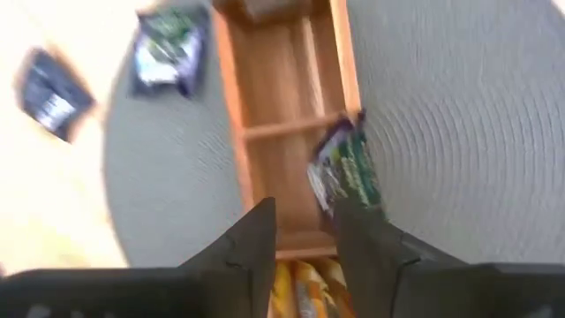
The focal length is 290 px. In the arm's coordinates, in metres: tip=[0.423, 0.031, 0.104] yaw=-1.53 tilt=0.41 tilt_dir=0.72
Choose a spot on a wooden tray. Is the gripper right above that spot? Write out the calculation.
Wooden tray: at (287, 62)
Going straight down, the gripper lands at: (327, 186)
Offset right in the picture ≈ -0.033 m
Offset up in the picture ≈ 0.085 m
Picture right, in the arm's axes = (cos(yaw), sin(yaw)) = (cos(-1.53), sin(-1.53)) = (0.041, -0.999)
Picture up, in the arm's axes = (-sin(yaw), cos(yaw)) = (0.999, 0.041)
Move = offset right × picture right + offset up × picture up = -0.033 × (0.041, -0.999) + 0.085 × (0.999, 0.041) = (0.084, 0.036) m
Goal = tip + move = (0.423, 0.031) + (0.084, 0.036) = (0.507, 0.067) m
Length of the move = √(0.084² + 0.036²) = 0.091 m
Lined up (within 0.02 m)? 0.091 ≥ 0.02, so no
